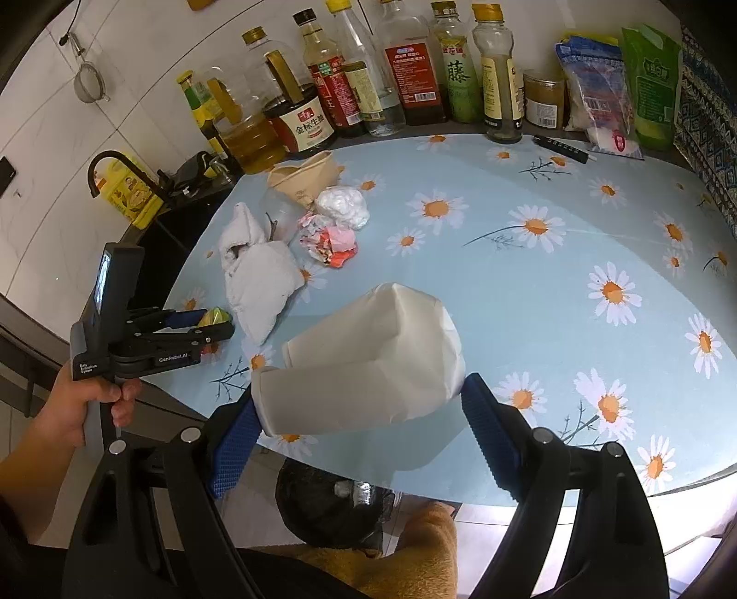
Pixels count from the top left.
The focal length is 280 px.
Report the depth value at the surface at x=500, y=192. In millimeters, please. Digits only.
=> 265
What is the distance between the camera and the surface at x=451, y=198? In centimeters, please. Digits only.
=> 28.2
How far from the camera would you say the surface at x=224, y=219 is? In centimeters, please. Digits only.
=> 42.8
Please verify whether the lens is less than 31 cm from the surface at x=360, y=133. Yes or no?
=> no
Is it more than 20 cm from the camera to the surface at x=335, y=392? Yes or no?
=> no
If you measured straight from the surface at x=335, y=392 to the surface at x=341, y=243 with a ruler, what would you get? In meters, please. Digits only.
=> 0.181
